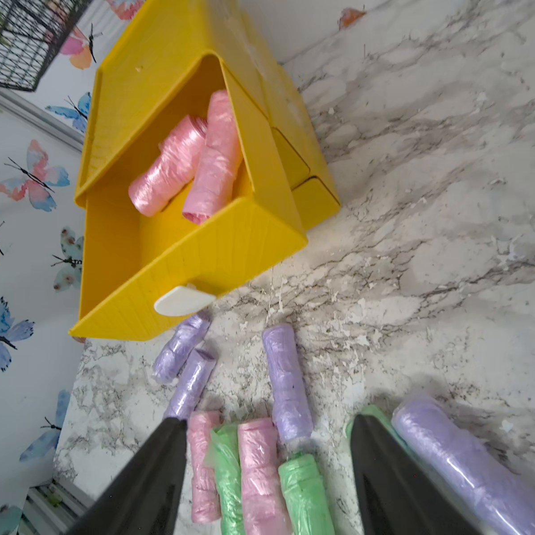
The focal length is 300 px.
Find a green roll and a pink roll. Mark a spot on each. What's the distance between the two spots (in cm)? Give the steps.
Green roll: at (304, 493), depth ≈ 26.8 cm
Pink roll: at (170, 171), depth ≈ 27.5 cm
Difference in the image plane ≈ 29.6 cm
Depth difference = 27.5 - 26.8 = 0.7 cm
Total distance = √(difference in the image plane² + depth difference²) = √(29.6² + 0.7²) = 29.6 cm
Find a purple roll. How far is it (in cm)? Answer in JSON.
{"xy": [292, 415], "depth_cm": 29.3}
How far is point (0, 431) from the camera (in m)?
0.611
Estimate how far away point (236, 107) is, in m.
0.193
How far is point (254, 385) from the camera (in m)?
0.371
